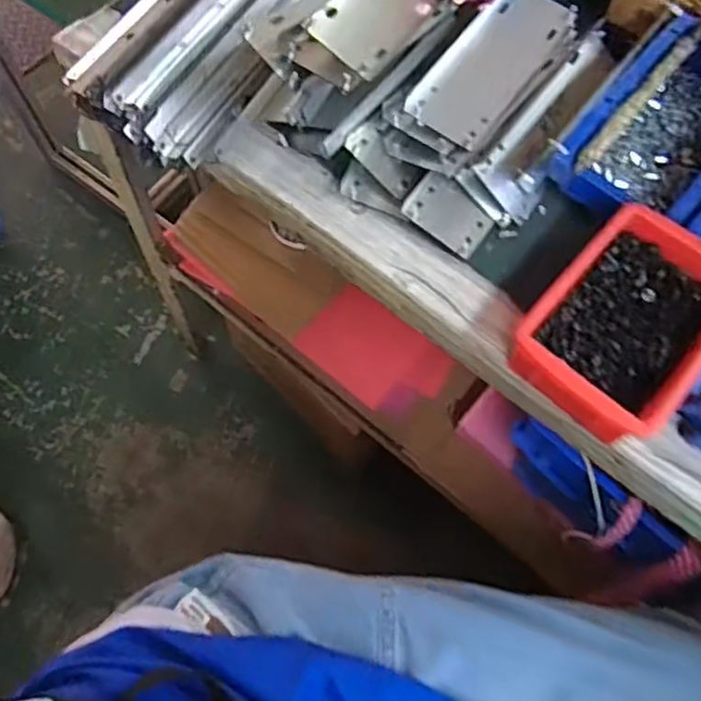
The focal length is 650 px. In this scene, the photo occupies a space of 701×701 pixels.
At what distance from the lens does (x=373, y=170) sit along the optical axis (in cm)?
51.2

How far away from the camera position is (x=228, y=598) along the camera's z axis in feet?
1.708

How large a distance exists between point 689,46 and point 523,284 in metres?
0.220

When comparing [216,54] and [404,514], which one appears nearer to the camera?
[216,54]

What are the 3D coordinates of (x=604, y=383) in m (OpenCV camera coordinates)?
(0.163, 0.020, 0.436)

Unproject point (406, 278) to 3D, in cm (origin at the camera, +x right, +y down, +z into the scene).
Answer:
(4.1, -5.4, 48.4)

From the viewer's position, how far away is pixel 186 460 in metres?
1.201

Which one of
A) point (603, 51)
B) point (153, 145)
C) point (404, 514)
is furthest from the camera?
point (404, 514)

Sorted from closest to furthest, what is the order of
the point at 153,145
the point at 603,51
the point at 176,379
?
1. the point at 153,145
2. the point at 603,51
3. the point at 176,379

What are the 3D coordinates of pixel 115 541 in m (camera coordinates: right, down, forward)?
(-0.401, 0.322, 1.140)

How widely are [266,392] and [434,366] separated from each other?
48.0cm

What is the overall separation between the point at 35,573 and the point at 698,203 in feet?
3.627

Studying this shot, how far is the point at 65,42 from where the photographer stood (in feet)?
1.806

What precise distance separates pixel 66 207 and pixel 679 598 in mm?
1288

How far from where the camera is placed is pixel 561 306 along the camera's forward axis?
18.38 inches

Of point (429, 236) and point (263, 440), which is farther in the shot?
point (263, 440)

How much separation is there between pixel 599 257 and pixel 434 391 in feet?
1.269

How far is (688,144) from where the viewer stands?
508 mm

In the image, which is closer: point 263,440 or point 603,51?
point 603,51

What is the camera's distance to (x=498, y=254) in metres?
0.500

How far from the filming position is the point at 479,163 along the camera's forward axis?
48.9 cm

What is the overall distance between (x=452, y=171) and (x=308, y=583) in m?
0.330

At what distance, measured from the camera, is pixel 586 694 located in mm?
477
